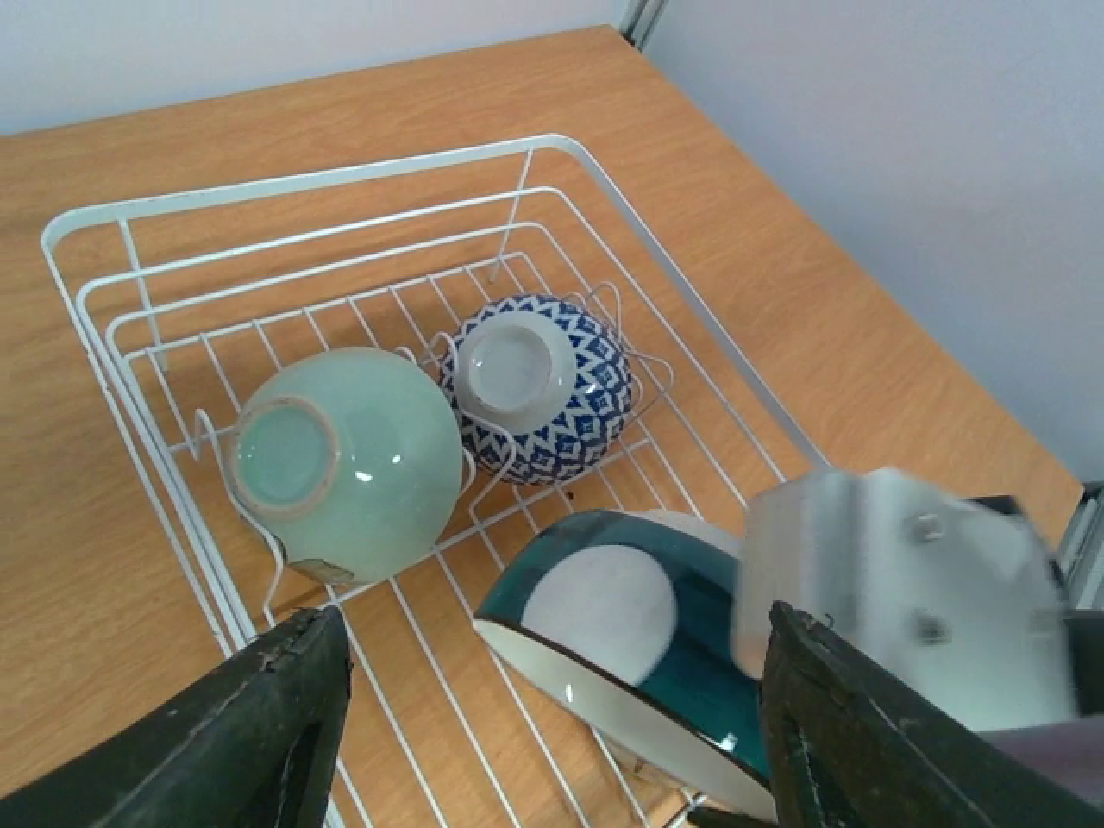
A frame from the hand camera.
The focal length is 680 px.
(1) If the rack at pixel column 190, row 357 were nudged toward the picture's centre line, which way would it travel, left or right?
Solution: right
(2) To push the rack at pixel column 190, row 357 aside, should the gripper travel along the right or left part of the frame?
Solution: left
